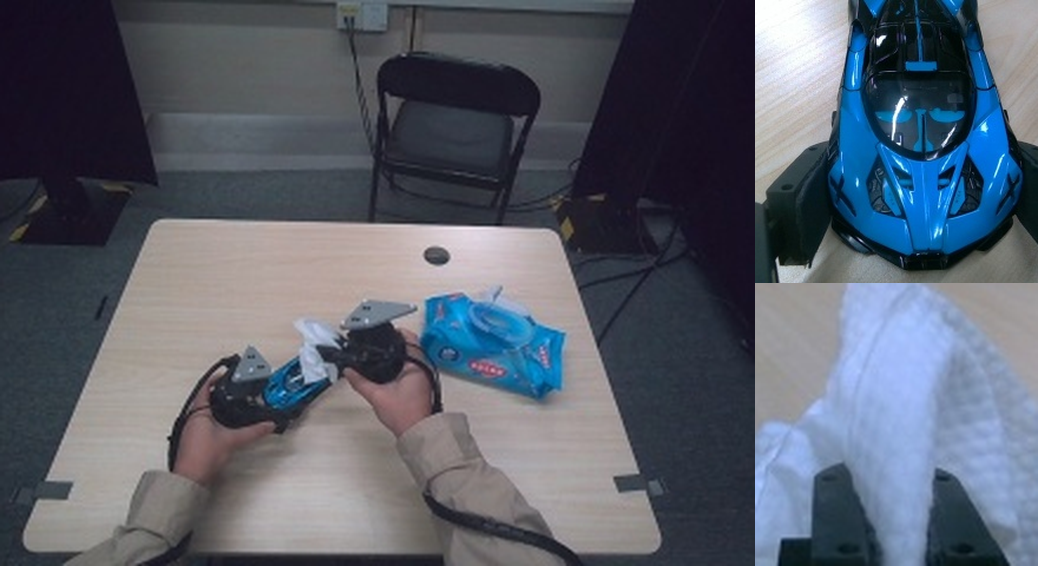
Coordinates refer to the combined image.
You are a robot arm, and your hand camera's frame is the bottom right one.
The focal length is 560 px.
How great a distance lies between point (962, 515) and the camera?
0.244 feet

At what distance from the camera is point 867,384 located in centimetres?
8.9

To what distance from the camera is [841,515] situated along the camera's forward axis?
2.79 inches

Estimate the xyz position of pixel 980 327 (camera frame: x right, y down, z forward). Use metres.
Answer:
(0.044, -0.051, 0.313)

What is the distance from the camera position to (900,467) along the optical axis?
0.076 meters

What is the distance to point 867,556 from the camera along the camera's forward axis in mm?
64

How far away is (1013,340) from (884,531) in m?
0.248

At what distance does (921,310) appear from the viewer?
0.333 ft

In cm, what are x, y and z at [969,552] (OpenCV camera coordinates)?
(0.9, 1.5, 6.7)

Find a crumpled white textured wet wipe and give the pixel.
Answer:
[931, 438]

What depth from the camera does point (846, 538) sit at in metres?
0.065

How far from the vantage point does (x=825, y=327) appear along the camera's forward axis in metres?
0.311
